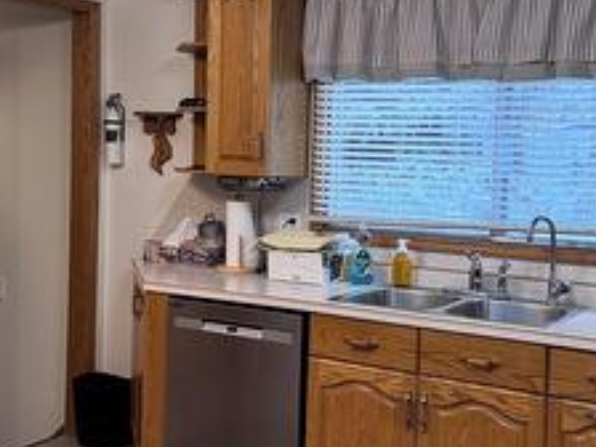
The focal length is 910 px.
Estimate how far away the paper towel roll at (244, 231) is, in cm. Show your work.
Edge pixels: (242, 200), (242, 271)
Physical span ~ 30.2 cm
Apparent span = 271 - 200 = 71 px
Depth = focal length * physical span / apparent span = 910 * 30.2 / 71 = 387.1 cm
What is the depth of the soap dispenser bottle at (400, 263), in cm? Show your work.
Edge pixels: (401, 238), (401, 288)
Physical span ~ 19.4 cm
Apparent span = 288 - 238 = 50 px
Depth = focal length * physical span / apparent span = 910 * 19.4 / 50 = 353.1 cm
